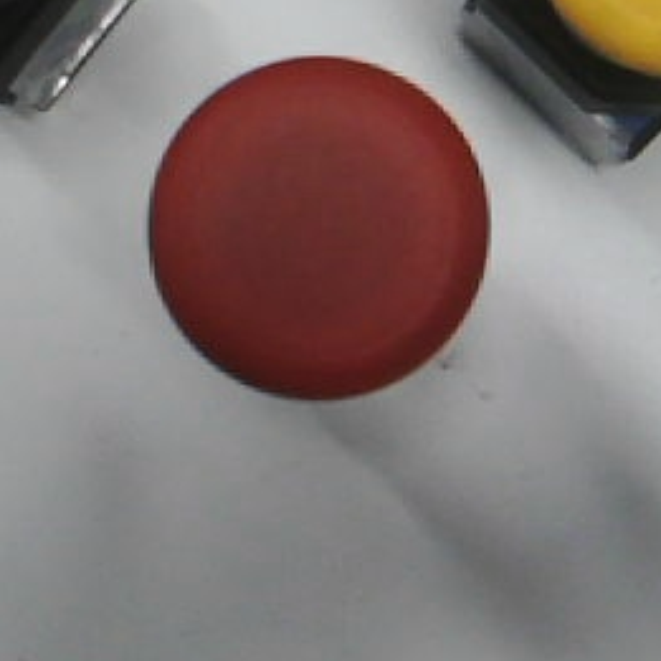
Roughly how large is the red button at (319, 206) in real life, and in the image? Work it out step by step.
Physical size ≈ 3.8 cm
Opposite edges: (319, 59), (319, 398)
Size in pixels = 398 − 59 = 339 px
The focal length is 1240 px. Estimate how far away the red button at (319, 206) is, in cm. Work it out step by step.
Distance from the camera = focal length × physical size / size in pixels = 1240 × 3.8 / 339 = 13.9 cm
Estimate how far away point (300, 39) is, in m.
0.216
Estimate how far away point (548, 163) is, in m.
0.214
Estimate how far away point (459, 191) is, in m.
0.138
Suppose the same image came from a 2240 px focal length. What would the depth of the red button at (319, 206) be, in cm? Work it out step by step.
Distance from the camera = focal length × physical size / size in pixels = 2240 × 3.8 / 339 = 25.1 cm
